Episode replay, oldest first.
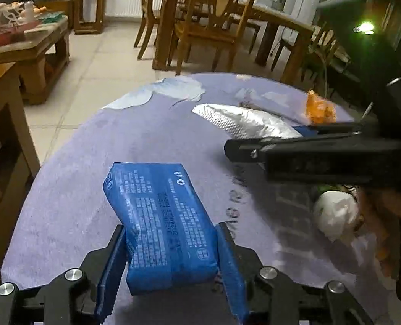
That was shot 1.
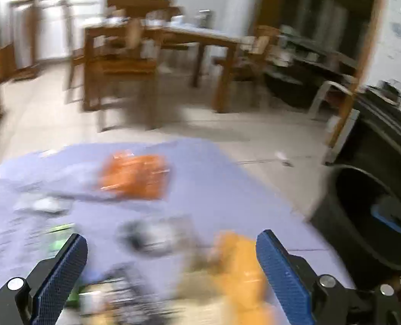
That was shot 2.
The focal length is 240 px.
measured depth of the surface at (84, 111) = 1829mm
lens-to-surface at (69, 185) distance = 256mm
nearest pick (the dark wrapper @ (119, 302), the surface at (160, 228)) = the dark wrapper @ (119, 302)
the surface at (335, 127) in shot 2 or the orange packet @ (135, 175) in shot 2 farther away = the surface at (335, 127) in shot 2
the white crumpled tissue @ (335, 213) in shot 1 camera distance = 146mm
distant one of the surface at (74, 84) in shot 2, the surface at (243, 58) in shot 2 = the surface at (243, 58) in shot 2
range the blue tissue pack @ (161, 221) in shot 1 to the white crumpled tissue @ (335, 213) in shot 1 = 121mm
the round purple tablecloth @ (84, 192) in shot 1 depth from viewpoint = 144mm
